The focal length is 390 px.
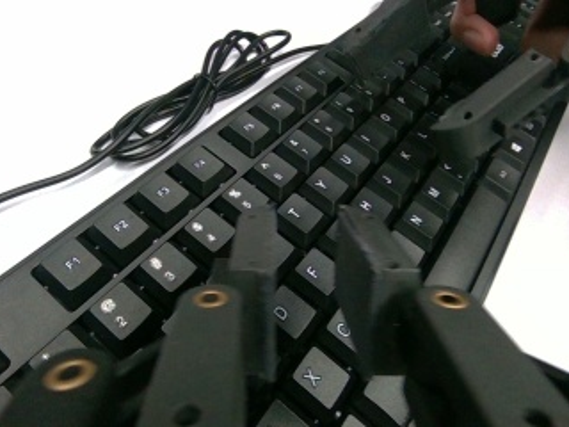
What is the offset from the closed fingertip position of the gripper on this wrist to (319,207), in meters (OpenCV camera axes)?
(0.008, -0.010, 0.040)

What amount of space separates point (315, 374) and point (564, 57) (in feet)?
0.42

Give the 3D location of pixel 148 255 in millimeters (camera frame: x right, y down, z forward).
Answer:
(-45, 14, 126)

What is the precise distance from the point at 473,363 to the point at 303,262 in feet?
0.27

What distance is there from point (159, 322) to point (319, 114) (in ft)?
0.37

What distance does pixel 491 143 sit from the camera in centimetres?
14.3

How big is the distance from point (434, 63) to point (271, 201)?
0.14 meters

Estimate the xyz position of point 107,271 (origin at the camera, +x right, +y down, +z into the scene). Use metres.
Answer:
(-0.056, 0.018, 0.119)

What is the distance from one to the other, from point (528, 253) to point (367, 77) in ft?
0.37

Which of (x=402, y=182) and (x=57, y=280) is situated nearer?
(x=57, y=280)

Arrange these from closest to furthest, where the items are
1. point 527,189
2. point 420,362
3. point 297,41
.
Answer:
1. point 420,362
2. point 527,189
3. point 297,41

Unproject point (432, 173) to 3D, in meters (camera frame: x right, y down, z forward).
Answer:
(0.065, -0.018, 0.172)

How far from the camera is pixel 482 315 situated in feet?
0.21

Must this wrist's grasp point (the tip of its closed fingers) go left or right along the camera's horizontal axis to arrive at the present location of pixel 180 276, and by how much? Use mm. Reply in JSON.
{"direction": "left", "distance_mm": 39}

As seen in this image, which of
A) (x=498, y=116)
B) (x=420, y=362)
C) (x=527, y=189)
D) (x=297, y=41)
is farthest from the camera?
(x=297, y=41)

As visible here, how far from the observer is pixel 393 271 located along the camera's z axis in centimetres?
7.5

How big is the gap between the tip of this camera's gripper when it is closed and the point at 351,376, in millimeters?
45

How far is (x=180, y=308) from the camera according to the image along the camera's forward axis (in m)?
0.07

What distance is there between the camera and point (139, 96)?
192 millimetres

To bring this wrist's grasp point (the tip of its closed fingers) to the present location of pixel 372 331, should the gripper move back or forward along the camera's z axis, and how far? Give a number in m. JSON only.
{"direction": "back", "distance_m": 0.036}

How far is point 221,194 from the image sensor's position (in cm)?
14.2

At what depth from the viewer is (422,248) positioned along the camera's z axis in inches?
5.88

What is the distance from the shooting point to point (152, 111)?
17.3 cm

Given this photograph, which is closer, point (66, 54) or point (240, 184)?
point (240, 184)

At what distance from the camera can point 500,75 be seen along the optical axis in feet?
0.44

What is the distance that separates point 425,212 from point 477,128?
0.04 metres
